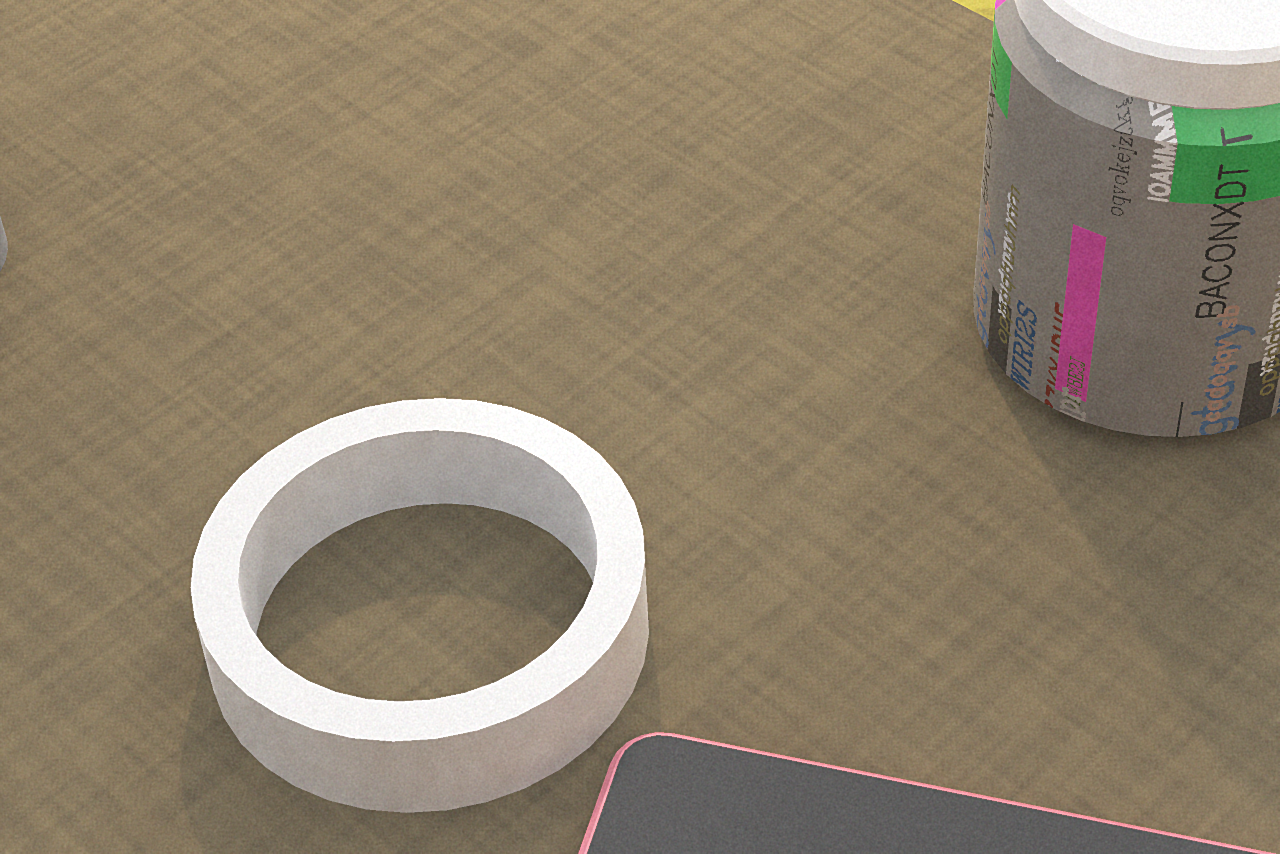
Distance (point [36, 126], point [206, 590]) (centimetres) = 20.2
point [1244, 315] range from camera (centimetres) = 54.7
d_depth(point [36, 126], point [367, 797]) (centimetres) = 16.5
